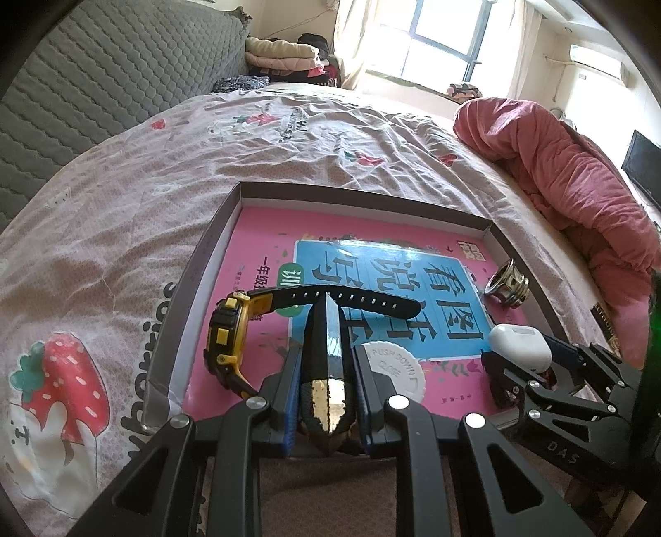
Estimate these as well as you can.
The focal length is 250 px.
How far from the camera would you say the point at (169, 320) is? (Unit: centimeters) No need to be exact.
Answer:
around 12 centimeters
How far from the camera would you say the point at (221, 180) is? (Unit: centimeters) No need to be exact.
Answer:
around 27 centimeters
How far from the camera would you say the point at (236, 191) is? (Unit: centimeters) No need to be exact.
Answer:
around 22 centimeters
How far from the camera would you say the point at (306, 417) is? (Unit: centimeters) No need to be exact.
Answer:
around 9 centimeters
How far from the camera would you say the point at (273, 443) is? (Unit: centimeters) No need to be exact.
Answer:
around 6 centimeters
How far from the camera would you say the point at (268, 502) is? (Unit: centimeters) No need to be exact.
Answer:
around 9 centimeters
